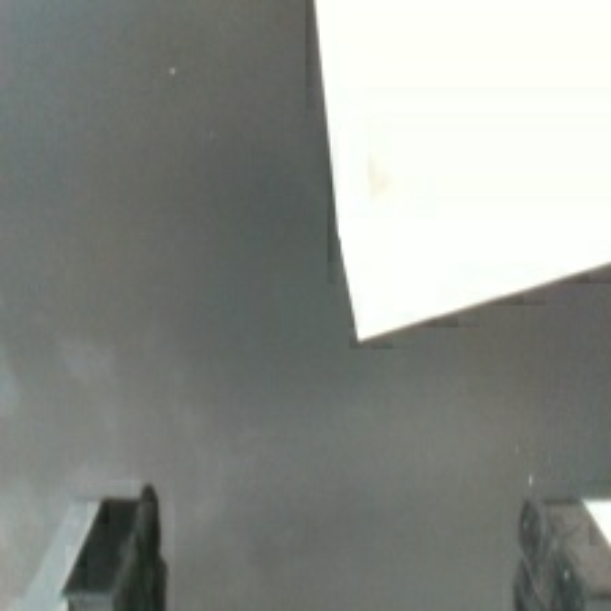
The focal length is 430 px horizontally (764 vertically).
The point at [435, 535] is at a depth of 16.5 centimetres.
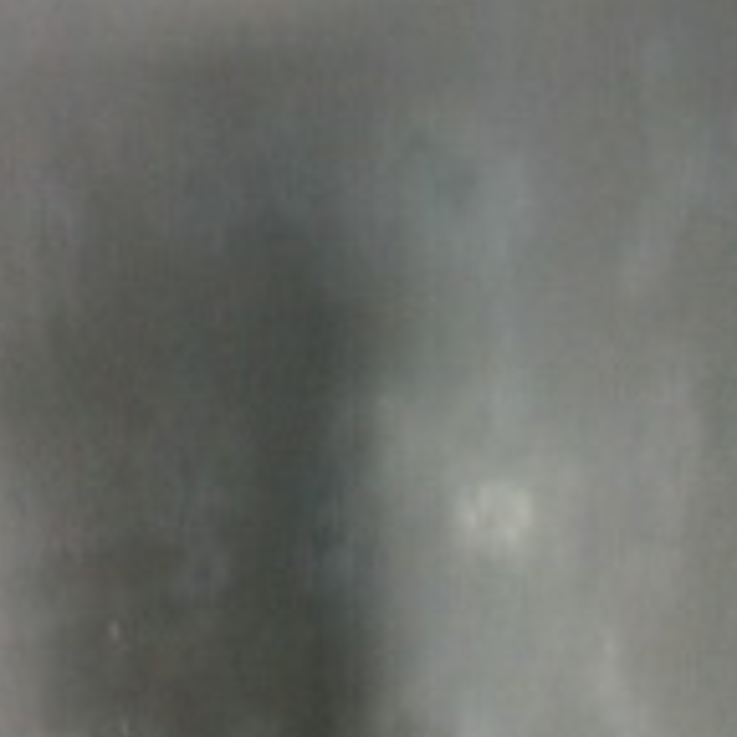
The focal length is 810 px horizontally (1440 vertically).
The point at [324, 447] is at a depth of 14.7 centimetres.
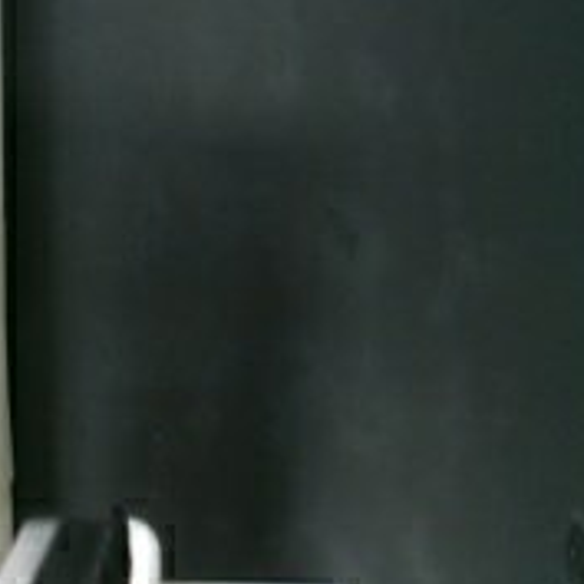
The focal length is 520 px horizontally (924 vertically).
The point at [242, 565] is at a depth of 19.4 centimetres.
